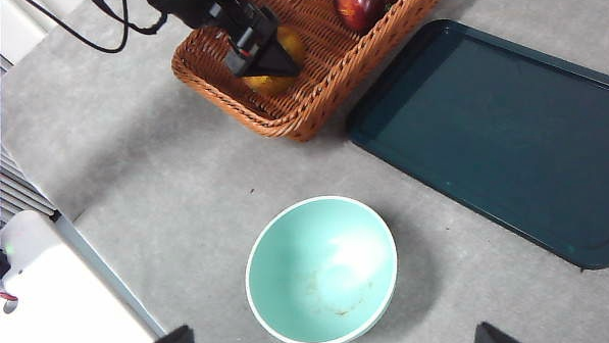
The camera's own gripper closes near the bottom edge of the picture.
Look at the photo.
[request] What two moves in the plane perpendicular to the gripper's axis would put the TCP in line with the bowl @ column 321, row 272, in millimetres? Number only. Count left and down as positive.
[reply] [12, 111]
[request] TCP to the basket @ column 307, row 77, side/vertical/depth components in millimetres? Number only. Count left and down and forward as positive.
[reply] [29, -45, 410]
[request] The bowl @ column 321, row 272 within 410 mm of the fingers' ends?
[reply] yes
